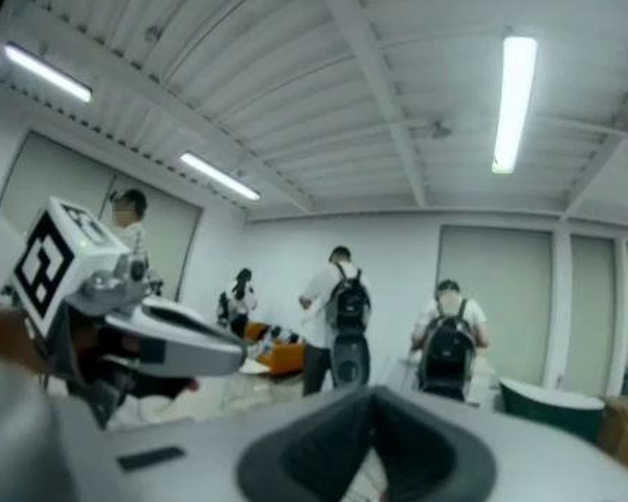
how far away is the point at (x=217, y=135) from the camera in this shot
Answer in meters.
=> Somewhere near 2.482 m.
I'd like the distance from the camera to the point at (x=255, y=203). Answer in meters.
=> 4.678 m or so.
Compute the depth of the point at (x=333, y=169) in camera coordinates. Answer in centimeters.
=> 284.4 cm from the camera.
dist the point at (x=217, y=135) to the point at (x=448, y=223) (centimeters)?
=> Best guess: 319.9 cm.
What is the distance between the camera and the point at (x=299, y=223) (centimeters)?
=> The point at (x=299, y=223) sits about 424.5 cm away.
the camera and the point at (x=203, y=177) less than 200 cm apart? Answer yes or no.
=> no
